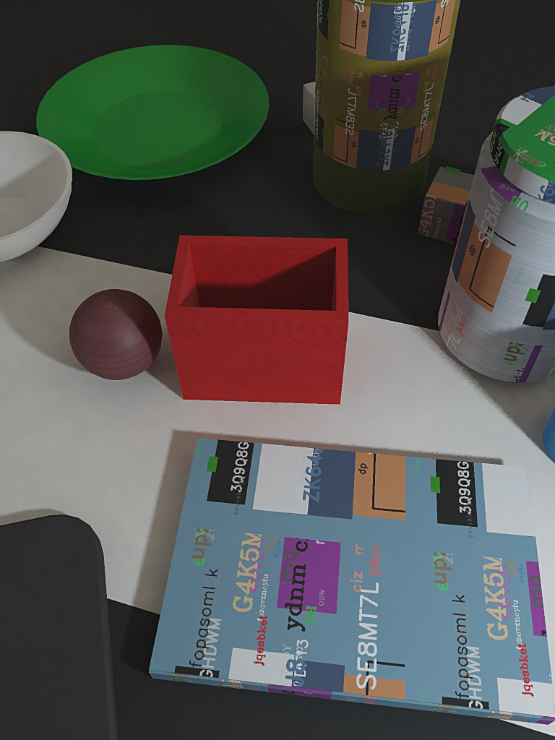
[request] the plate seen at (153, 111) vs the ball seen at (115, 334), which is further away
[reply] the plate
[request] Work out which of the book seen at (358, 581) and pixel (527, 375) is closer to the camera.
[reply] the book seen at (358, 581)
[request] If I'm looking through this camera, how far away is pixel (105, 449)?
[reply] 40.1 cm
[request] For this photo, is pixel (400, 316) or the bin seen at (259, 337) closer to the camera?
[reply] the bin seen at (259, 337)
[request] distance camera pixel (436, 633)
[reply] 32.5 cm
